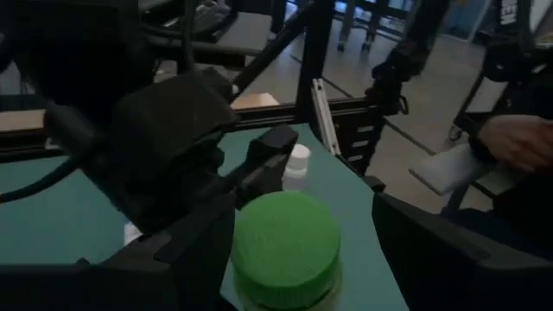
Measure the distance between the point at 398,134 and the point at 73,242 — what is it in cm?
230.3

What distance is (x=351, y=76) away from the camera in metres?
3.176

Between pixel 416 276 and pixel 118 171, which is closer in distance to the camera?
pixel 416 276

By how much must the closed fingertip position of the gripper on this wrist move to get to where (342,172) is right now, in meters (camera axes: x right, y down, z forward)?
(0.098, 0.005, 0.367)

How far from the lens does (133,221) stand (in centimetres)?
16.0

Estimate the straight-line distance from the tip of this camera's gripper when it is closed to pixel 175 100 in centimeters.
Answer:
7.4

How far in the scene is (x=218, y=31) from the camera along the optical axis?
865mm

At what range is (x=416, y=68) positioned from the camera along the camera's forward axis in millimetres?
639

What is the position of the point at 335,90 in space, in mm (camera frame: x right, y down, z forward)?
(573, -682, 2819)

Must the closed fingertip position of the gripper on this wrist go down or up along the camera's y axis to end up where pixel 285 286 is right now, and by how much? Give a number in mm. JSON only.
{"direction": "down", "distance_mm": 25}

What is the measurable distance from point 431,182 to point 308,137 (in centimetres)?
34.5

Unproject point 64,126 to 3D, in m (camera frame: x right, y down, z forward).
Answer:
(-0.119, -0.017, 0.154)

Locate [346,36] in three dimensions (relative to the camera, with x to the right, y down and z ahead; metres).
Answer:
(1.004, -1.788, 4.107)

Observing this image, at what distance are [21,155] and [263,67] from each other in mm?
384

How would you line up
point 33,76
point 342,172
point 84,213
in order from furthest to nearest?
point 342,172 → point 84,213 → point 33,76

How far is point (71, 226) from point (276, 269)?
1.091 feet

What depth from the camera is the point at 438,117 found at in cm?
262.4

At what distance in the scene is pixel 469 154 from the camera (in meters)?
0.689

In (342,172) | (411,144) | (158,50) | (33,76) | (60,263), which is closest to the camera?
(33,76)

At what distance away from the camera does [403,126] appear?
2365 millimetres

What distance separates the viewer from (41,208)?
1.107ft

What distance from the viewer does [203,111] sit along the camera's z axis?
0.130m

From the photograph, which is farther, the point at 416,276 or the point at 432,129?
the point at 432,129

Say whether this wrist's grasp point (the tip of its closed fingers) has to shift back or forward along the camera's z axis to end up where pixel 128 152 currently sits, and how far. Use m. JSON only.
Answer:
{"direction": "forward", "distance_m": 0.021}

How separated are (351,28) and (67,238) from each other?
4518 millimetres

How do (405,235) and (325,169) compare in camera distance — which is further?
(325,169)

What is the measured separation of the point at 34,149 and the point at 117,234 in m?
0.210
